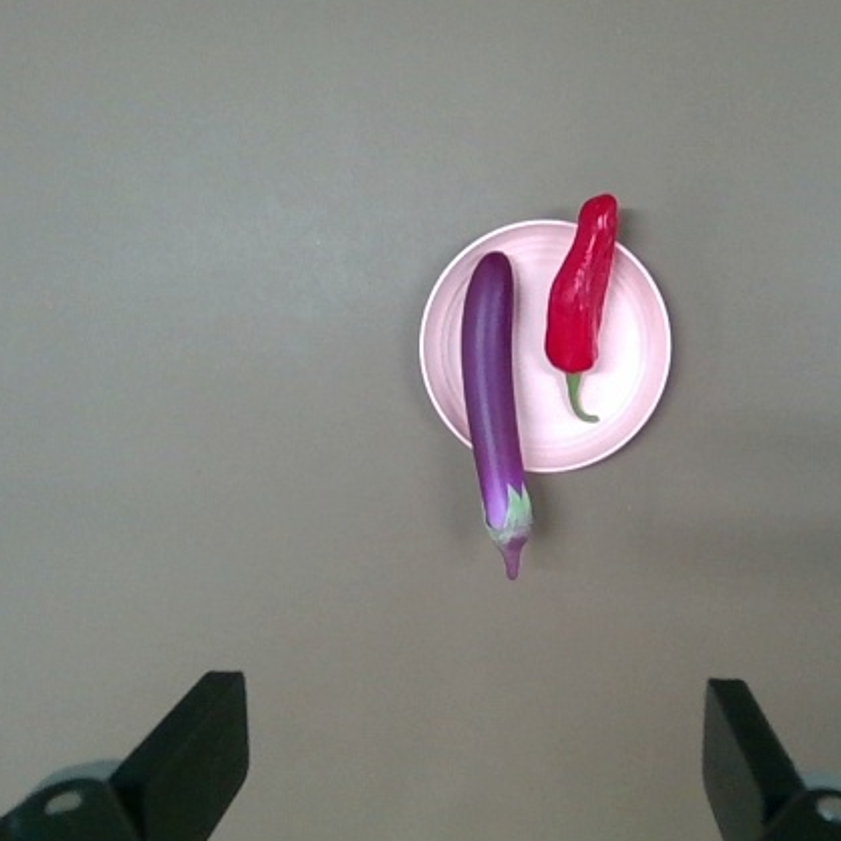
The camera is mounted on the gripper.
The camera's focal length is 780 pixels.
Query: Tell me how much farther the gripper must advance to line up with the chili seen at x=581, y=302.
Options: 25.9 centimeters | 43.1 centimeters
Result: 43.1 centimeters
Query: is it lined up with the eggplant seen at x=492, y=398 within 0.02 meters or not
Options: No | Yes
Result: No
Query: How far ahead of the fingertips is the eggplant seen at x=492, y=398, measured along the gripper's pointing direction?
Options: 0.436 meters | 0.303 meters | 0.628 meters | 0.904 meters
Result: 0.436 meters
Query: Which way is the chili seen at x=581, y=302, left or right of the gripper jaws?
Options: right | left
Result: right
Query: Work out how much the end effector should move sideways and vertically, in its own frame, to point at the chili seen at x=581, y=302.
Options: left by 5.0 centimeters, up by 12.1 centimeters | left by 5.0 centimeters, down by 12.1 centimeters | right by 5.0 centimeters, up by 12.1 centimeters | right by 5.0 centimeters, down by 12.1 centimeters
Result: right by 5.0 centimeters, up by 12.1 centimeters
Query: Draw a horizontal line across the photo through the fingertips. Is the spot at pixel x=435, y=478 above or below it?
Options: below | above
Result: above
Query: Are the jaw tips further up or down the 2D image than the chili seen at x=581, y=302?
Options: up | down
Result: down
